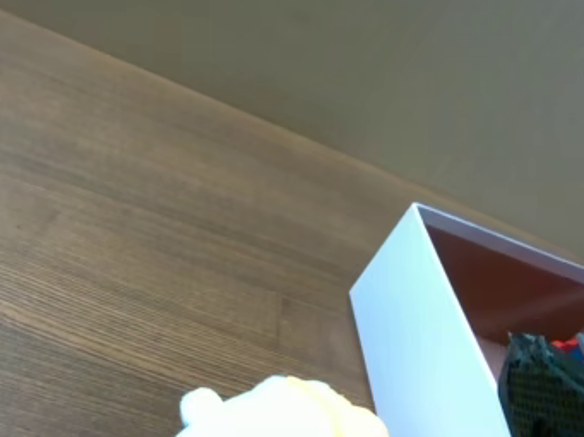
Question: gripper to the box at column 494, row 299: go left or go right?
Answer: Looks like right.

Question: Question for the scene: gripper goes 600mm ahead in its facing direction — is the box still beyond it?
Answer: no

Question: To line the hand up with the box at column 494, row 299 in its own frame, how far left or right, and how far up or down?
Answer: The gripper should go 192mm right and 205mm down.

